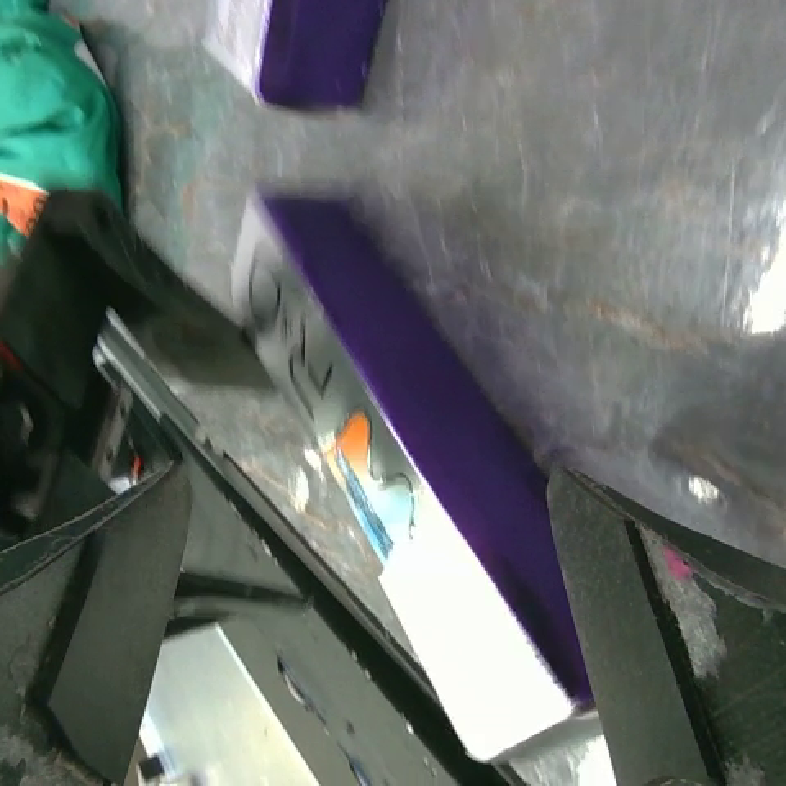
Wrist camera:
From the tips of the fingers, how far forward along the approach axis is the green cloth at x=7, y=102? No need to be exact.
Roughly 33 centimetres
Sideways distance, fingertips to the green cloth? No need to be exact.
Left by 23 centimetres
